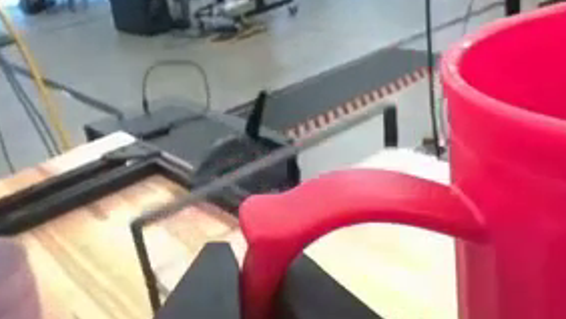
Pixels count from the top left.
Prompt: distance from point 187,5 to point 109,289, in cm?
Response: 461.6

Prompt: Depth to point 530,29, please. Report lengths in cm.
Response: 13.2

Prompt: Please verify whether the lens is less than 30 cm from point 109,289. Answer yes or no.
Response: no

